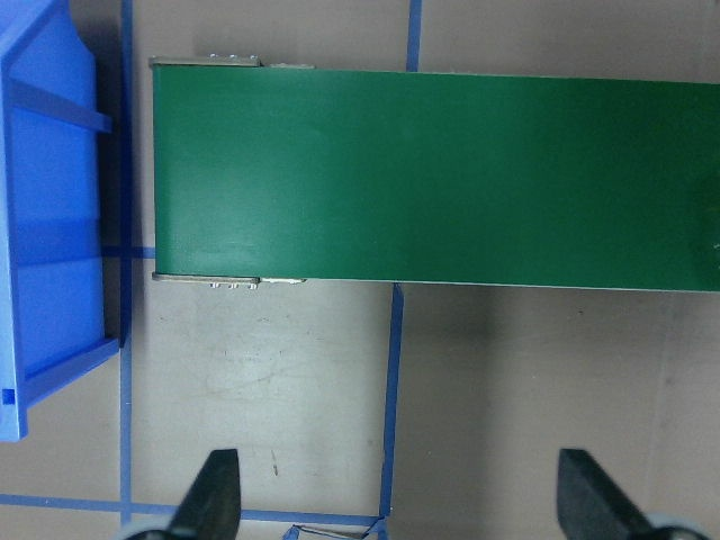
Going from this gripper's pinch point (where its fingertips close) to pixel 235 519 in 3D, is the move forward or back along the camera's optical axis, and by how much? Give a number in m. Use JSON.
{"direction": "back", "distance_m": 0.019}

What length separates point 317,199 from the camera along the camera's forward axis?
383 mm

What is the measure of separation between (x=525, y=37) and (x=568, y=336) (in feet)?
0.85

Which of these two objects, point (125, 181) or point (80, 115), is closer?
point (80, 115)

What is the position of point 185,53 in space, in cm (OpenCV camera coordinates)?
(-14.9, -18.3, 43.7)

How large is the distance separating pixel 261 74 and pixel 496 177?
0.18 meters

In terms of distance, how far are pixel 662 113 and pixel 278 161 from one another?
0.914 feet

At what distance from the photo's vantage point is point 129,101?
44.1 cm

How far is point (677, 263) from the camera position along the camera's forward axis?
38.7cm

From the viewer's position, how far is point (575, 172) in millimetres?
380

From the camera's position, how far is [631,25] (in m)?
0.43

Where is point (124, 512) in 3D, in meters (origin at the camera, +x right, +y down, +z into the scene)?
(-0.222, 0.224, 0.484)

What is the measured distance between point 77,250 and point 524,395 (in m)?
0.40

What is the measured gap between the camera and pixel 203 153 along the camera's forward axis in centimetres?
37.9

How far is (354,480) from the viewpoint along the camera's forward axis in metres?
0.48

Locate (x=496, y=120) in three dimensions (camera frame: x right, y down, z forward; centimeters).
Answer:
(9.6, -10.9, 37.5)

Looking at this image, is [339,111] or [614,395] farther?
[614,395]

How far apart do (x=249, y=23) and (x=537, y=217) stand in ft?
0.93

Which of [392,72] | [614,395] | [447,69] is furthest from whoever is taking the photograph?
[614,395]

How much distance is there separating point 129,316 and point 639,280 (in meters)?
0.42

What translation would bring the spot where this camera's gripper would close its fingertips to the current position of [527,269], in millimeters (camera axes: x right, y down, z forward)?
(110, -60, 228)

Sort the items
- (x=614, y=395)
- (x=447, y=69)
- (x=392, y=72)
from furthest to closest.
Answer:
(x=614, y=395) → (x=447, y=69) → (x=392, y=72)

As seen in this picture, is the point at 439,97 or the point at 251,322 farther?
the point at 251,322

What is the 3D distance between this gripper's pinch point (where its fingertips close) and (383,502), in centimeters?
35.6

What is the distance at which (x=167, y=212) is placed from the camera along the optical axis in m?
0.38

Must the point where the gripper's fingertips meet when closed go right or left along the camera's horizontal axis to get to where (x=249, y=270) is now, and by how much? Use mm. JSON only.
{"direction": "left", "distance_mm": 97}

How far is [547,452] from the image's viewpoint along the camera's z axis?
47.5cm
